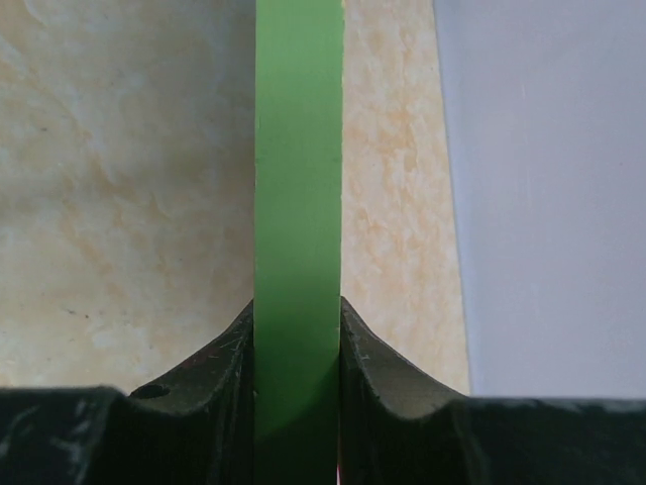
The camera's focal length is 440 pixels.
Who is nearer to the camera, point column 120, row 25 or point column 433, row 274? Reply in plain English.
That would be point column 120, row 25.
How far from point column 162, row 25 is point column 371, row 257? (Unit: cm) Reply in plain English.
They're about 30.2 centimetres apart.
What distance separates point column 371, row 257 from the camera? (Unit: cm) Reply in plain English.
Somewhere near 49.2 centimetres.
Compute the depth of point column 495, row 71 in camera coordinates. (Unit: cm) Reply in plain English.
53.3 centimetres or so.
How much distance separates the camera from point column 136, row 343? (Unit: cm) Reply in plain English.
About 31.4 centimetres from the camera.
